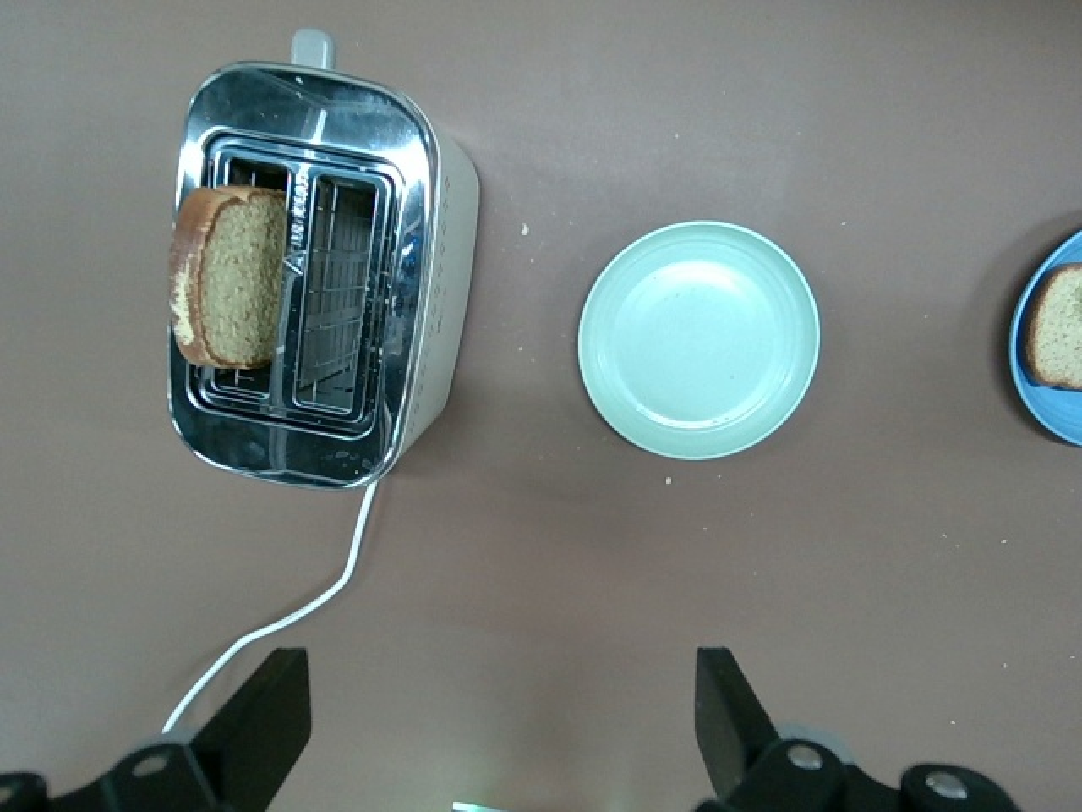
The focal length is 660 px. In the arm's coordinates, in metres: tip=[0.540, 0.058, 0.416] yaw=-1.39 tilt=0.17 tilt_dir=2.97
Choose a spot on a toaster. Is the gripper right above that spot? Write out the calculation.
Toaster: at (381, 190)
Going straight down, the gripper lands at: (563, 364)
Offset right in the image ≈ -0.096 m
Offset up in the image ≈ 0.133 m
Image right, in the arm's axes = (cos(yaw), sin(yaw)) = (cos(-1.39), sin(-1.39)) = (0.180, -0.984)
Image up, in the arm's axes = (-sin(yaw), cos(yaw)) = (0.984, 0.180)
Move = offset right · image right + offset up · image up = -0.096 · (0.180, -0.984) + 0.133 · (0.984, 0.180) = (0.114, 0.118) m
Goal = tip + move = (0.540, 0.058) + (0.114, 0.118) = (0.654, 0.176) m
Length of the move = √(0.114² + 0.118²) = 0.164 m
Lined up (within 0.02 m)? 0.164 ≥ 0.02, so no
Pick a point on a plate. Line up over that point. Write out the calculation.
Plate: at (700, 317)
Going straight down, the gripper lands at: (563, 364)
Offset right in the image ≈ 0.117 m
Offset up in the image ≈ 0.040 m
Image right, in the arm's axes = (cos(yaw), sin(yaw)) = (cos(-1.39), sin(-1.39)) = (0.180, -0.984)
Image up, in the arm's axes = (-sin(yaw), cos(yaw)) = (0.984, 0.180)
Move = offset right · image right + offset up · image up = 0.117 · (0.180, -0.984) + 0.040 · (0.984, 0.180) = (0.060, -0.108) m
Goal = tip + move = (0.540, 0.058) + (0.060, -0.108) = (0.600, -0.050) m
Length of the move = √(0.060² + (-0.108)²) = 0.124 m
Lined up to begin with (within 0.02 m)? 0.124 ≥ 0.02, so no
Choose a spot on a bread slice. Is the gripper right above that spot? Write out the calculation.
Bread slice: at (227, 249)
Going straight down, the gripper lands at: (563, 364)
Offset right in the image ≈ -0.176 m
Offset up in the image ≈ 0.103 m
Image right, in the arm's axes = (cos(yaw), sin(yaw)) = (cos(-1.39), sin(-1.39)) = (0.180, -0.984)
Image up, in the arm's axes = (-sin(yaw), cos(yaw)) = (0.984, 0.180)
Move = offset right · image right + offset up · image up = -0.176 · (0.180, -0.984) + 0.103 · (0.984, 0.180) = (0.070, 0.192) m
Goal = tip + move = (0.540, 0.058) + (0.070, 0.192) = (0.610, 0.250) m
Length of the move = √(0.070² + 0.192²) = 0.204 m
Lined up (within 0.02 m)? 0.204 ≥ 0.02, so no
